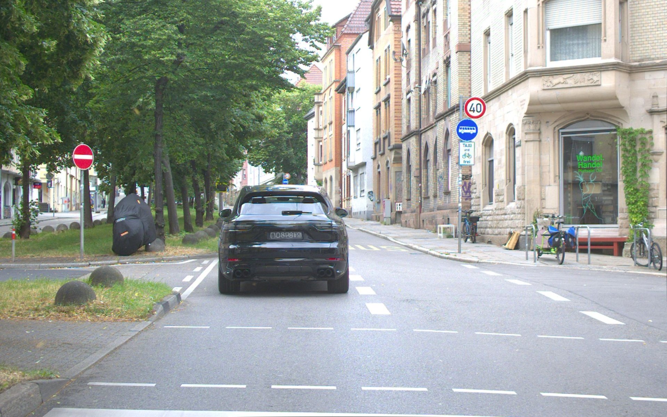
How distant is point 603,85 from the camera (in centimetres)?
3118

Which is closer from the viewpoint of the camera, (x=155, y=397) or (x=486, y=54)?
(x=155, y=397)

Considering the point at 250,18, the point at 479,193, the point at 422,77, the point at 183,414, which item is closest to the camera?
the point at 183,414

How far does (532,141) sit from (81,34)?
21.7 m

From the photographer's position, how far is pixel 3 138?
14.6 m

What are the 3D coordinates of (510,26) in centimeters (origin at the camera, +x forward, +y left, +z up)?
(3679, -552, 545)

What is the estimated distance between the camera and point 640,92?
1239 inches

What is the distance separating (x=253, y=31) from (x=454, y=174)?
20.4 metres

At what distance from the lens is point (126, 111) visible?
36.6m

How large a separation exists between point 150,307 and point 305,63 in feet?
51.8

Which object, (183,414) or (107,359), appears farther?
(107,359)

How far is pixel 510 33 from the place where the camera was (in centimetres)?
3676

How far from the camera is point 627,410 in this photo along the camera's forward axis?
8.82m

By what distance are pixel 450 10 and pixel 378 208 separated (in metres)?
30.2

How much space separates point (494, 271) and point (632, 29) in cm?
980

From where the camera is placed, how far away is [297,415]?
827 cm

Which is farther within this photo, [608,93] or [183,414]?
[608,93]

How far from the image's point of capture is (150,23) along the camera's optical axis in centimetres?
2877

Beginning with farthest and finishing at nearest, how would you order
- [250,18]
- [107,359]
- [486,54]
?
[486,54] > [250,18] > [107,359]

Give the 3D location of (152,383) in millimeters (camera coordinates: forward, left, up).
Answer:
(9363, 1404, -1398)

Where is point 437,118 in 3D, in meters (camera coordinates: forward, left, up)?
(54.75, -4.89, 3.92)

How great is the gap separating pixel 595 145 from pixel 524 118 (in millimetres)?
3653

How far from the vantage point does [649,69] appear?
31286 mm
